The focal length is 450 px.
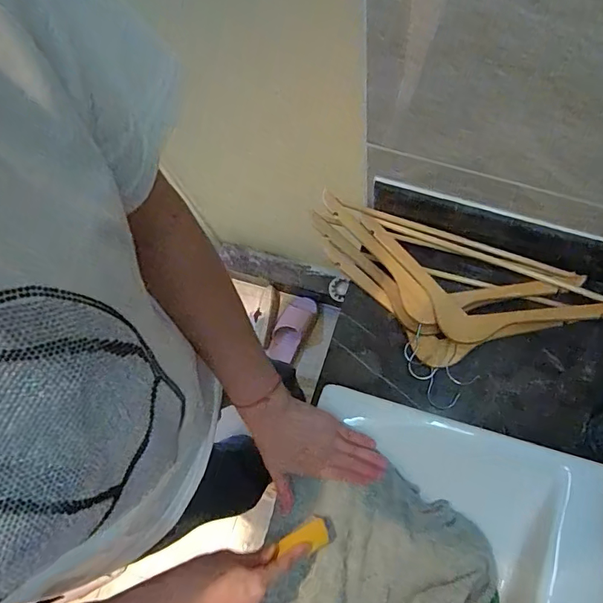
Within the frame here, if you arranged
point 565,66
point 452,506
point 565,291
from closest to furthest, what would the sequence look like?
point 565,66
point 452,506
point 565,291

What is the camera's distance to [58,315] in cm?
21.1

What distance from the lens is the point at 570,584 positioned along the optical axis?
42.6cm

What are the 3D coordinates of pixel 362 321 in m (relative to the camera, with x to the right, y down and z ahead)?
(0.101, 0.035, 0.688)

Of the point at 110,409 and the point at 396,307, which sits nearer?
the point at 110,409

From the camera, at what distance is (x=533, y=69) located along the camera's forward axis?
398mm

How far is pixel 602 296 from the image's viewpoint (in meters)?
0.583

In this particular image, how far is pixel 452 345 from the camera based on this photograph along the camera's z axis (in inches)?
24.59

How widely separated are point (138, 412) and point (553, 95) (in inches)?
17.41

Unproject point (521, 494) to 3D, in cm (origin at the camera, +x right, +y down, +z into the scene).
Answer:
(26.3, 23.0, 47.9)

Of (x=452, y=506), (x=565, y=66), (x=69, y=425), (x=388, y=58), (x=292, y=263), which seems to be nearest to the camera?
(x=69, y=425)

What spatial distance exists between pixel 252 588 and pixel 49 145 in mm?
381

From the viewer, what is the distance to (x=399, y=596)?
0.512 metres

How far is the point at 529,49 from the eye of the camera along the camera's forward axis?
380 mm

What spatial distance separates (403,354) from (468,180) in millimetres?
257

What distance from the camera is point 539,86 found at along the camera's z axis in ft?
1.346

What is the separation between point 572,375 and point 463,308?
0.190 metres

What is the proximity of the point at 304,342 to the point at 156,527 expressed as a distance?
87.1 cm

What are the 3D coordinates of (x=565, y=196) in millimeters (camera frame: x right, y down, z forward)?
(328, -127, 523)

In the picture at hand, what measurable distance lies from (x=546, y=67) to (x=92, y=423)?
443 millimetres

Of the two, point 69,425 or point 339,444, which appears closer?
point 69,425

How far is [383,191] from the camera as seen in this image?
670 millimetres

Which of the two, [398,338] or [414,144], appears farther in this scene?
[398,338]
